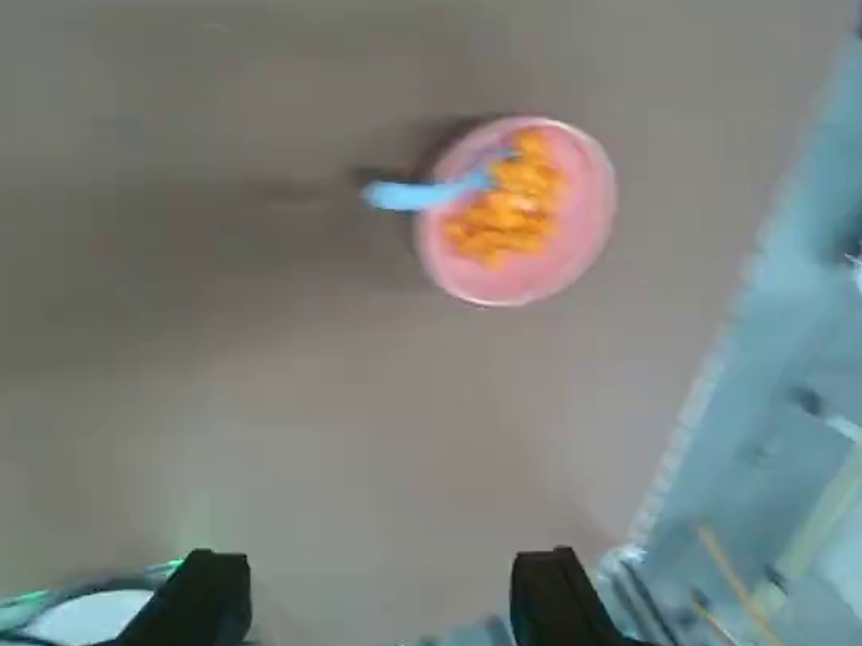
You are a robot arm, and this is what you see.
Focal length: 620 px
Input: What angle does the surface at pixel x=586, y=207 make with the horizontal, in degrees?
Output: 75 deg
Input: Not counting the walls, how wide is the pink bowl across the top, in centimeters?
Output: 12.5 cm
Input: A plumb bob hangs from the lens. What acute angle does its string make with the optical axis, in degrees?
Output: 39 deg
